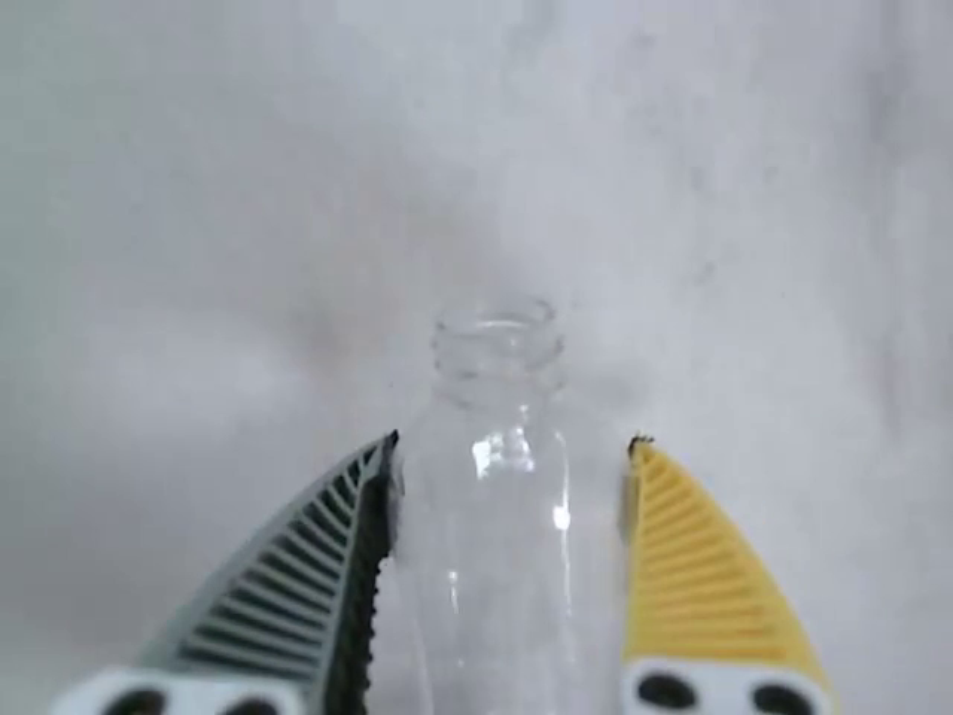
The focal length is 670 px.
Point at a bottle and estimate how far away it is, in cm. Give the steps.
Pixel: (511, 550)
Edge pixels: (401, 506), (618, 506)
Span in pixels = 618 − 401 = 217 px
Actual span ≈ 4.0 cm
Distance = focal length × actual span ÷ span in pixels = 670 × 4.0 ÷ 217 = 12.4 cm
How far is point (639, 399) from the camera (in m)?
0.149
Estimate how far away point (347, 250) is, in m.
0.139
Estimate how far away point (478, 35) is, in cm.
12.8
